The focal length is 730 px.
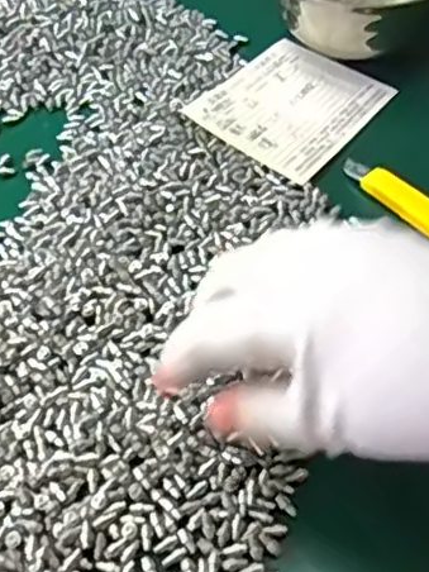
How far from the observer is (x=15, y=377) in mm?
335

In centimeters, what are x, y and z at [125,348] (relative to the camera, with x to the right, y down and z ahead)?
(-4.1, 2.8, 34.4)

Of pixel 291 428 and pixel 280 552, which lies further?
pixel 280 552

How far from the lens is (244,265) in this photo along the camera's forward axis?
0.857ft

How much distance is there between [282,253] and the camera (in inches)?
10.08

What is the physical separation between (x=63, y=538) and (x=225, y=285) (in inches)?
4.72

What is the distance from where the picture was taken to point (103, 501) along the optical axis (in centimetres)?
30.2

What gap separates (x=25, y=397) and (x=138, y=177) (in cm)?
13.5

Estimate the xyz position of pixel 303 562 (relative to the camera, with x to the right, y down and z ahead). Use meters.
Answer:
(0.035, 0.107, 0.291)

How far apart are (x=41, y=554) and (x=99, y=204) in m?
0.17

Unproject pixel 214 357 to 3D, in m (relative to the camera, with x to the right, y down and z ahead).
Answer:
(0.000, 0.024, 0.250)

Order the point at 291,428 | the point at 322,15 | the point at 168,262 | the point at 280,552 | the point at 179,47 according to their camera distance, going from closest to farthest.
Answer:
the point at 291,428
the point at 280,552
the point at 168,262
the point at 322,15
the point at 179,47

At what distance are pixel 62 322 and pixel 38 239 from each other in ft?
0.18

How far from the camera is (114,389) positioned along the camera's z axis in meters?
0.33

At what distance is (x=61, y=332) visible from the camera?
34.7cm

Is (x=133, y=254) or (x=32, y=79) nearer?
(x=133, y=254)

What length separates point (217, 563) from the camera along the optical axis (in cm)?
28.7

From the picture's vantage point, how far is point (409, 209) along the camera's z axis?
0.38 m

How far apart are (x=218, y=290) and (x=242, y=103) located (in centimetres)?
20.9

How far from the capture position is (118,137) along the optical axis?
425 mm

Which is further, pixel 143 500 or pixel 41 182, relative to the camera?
pixel 41 182

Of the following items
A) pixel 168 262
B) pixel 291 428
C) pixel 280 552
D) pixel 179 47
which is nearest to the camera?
pixel 291 428

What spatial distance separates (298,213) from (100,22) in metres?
0.20
